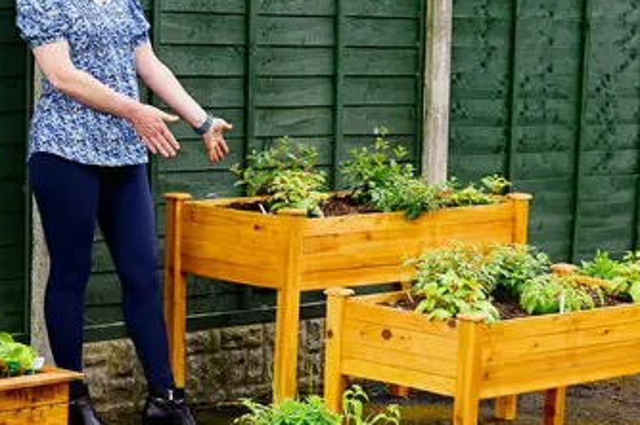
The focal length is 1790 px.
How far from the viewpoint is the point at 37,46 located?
6244 millimetres

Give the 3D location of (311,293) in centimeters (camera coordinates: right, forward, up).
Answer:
(-4, 791, -36)

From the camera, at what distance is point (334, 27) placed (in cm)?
775

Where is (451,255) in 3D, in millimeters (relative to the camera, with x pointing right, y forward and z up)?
(473, 6506, -155)

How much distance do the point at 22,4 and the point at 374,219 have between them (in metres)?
1.65

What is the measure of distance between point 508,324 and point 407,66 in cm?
231

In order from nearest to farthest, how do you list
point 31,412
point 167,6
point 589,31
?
point 31,412, point 167,6, point 589,31

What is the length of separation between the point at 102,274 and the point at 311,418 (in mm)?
2053

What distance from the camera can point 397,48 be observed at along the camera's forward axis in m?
8.04

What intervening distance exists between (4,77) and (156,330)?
3.60 feet

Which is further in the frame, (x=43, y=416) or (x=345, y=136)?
(x=345, y=136)

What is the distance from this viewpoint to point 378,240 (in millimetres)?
7065

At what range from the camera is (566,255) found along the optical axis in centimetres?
892

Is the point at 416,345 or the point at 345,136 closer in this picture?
the point at 416,345

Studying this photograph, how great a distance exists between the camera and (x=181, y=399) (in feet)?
22.2

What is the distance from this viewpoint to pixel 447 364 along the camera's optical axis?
599 cm

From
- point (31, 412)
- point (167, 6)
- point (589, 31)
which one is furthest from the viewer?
point (589, 31)

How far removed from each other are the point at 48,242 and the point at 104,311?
2.41ft

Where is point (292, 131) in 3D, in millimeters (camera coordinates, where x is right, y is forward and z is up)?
(-119, 7650, 348)

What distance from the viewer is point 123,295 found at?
6714mm

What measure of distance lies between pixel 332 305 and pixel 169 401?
874mm

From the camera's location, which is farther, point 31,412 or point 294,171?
point 294,171

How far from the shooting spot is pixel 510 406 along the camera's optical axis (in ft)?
24.5
